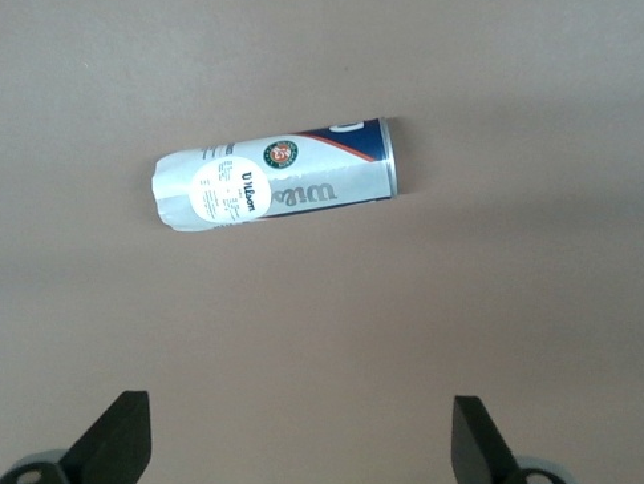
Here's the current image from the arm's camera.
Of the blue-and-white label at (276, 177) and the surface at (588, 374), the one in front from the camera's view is the blue-and-white label at (276, 177).
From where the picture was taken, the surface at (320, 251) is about 0.532 m away.
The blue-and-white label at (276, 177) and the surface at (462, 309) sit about 0.249 m from each other.
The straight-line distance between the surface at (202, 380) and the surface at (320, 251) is 0.201 m.
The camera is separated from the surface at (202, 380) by 0.579 m.
